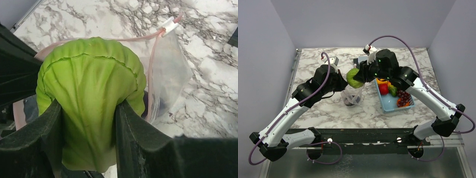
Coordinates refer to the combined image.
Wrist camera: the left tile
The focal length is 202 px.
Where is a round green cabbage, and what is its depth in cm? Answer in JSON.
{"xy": [91, 90], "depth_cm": 11.6}
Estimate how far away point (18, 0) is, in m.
0.651
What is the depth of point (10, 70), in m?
0.171
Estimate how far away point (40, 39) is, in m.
0.614
